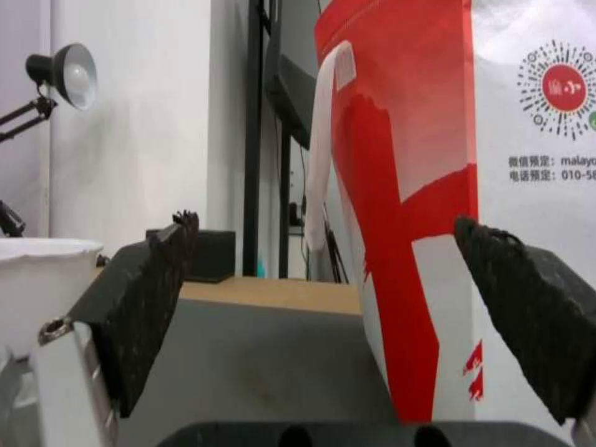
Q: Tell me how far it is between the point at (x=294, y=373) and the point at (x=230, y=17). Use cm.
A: 95.2 centimeters
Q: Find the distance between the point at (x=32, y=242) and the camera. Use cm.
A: 49.1 centimeters
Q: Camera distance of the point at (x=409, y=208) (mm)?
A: 202 millimeters
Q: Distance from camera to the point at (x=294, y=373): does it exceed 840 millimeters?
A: Nope
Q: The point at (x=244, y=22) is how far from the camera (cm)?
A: 110.8 centimeters
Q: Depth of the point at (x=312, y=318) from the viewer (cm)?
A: 52.9 centimeters
